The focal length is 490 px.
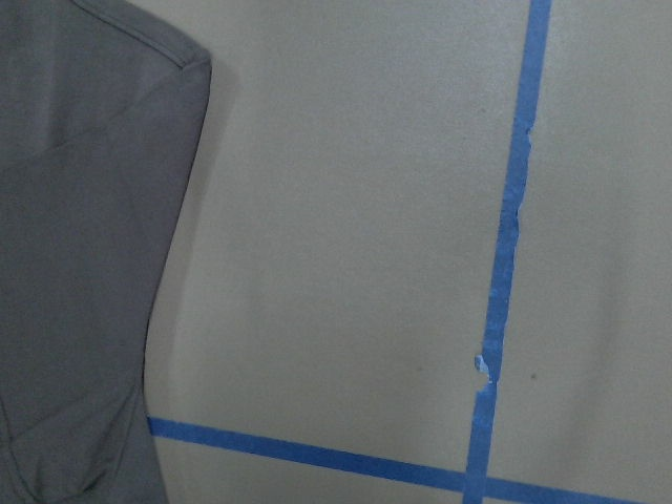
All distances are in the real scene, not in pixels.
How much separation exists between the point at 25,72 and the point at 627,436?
367 mm

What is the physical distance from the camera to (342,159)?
9.83 inches

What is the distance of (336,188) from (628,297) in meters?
0.15

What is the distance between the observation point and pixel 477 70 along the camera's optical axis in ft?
0.80

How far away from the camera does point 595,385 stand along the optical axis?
0.23 meters

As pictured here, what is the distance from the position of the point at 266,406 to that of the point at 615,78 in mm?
238

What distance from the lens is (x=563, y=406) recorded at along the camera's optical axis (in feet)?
0.77

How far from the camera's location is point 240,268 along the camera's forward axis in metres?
0.25

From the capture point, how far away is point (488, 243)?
9.45 inches

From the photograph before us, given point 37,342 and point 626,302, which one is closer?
point 626,302

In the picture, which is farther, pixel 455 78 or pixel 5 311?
pixel 5 311

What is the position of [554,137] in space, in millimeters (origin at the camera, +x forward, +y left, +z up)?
(238, -106, 56)

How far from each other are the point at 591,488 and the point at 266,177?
0.22 m

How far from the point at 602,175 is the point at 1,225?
0.32m

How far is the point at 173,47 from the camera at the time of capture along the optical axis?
26.0 cm

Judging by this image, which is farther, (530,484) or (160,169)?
(160,169)

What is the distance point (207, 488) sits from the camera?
25.3cm

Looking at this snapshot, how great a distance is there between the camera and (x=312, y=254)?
250 millimetres

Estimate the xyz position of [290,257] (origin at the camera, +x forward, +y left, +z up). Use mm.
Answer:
(251, 24, -4)

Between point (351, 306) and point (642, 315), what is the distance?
0.14 metres

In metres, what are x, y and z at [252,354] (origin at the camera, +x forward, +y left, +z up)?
(0.252, 0.044, -0.054)
